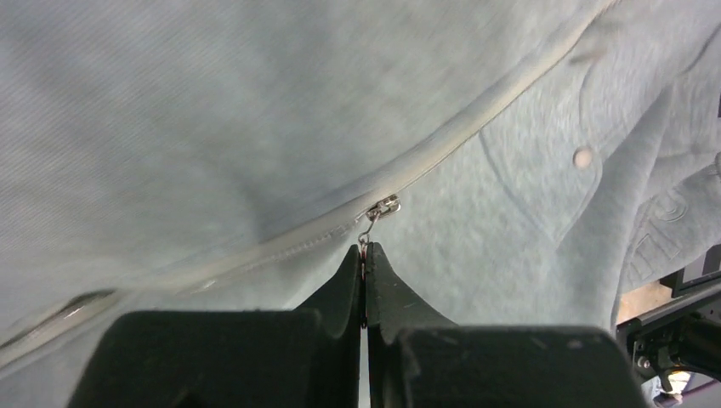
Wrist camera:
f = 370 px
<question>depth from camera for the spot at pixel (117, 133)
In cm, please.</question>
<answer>I'd say 17 centimetres.</answer>
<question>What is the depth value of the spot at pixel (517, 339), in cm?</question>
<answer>Roughly 3 centimetres from the viewpoint.</answer>
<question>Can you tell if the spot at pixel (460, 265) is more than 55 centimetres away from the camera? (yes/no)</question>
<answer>no</answer>
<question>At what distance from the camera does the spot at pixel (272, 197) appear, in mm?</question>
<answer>That's 209 millimetres.</answer>
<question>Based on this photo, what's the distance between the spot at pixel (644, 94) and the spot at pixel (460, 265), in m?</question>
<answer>Roughly 0.20 metres.</answer>
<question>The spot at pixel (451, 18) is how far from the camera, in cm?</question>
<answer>About 21 centimetres.</answer>
